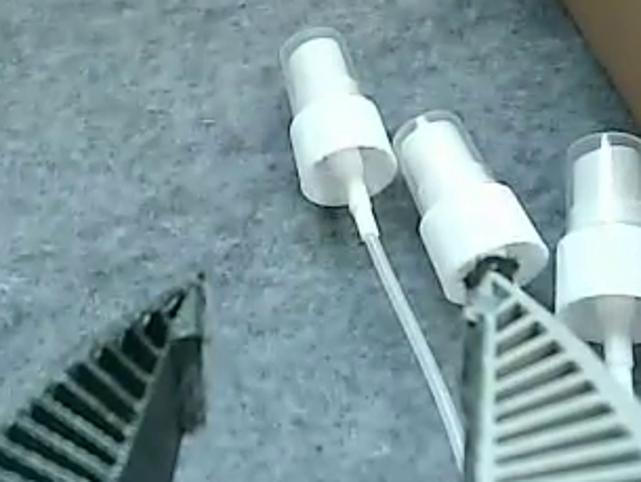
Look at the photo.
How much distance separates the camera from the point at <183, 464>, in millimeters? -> 205 mm.
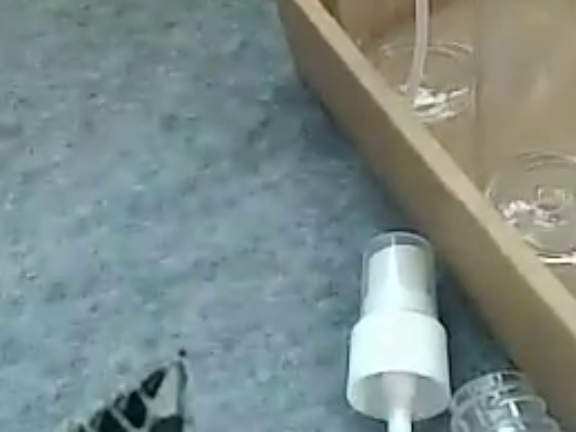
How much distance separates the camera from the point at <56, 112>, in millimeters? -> 315 mm.
